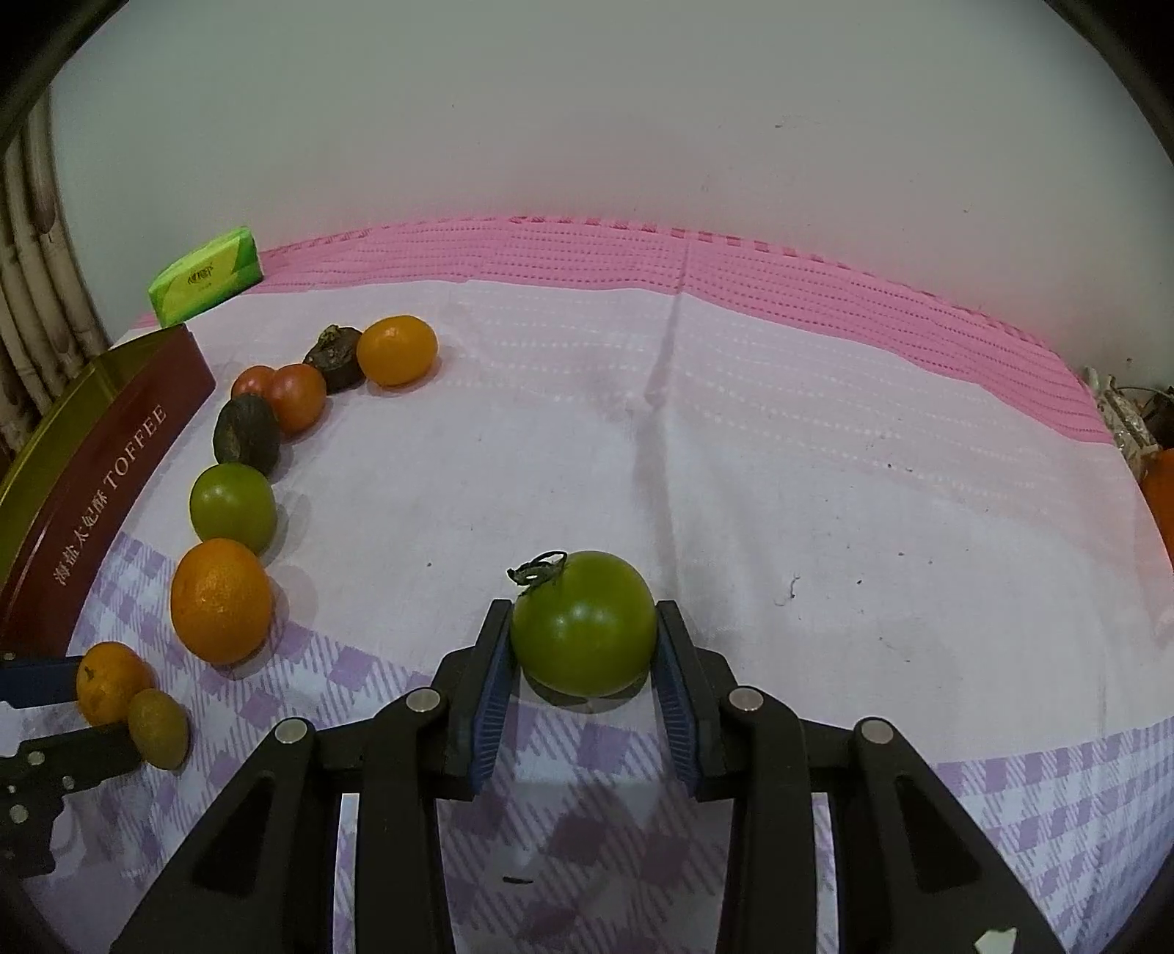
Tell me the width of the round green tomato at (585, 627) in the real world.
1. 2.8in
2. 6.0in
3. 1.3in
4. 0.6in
3. 1.3in
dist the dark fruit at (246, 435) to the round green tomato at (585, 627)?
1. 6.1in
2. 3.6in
1. 6.1in
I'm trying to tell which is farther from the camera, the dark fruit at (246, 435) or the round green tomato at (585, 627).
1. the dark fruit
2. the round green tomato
1. the dark fruit
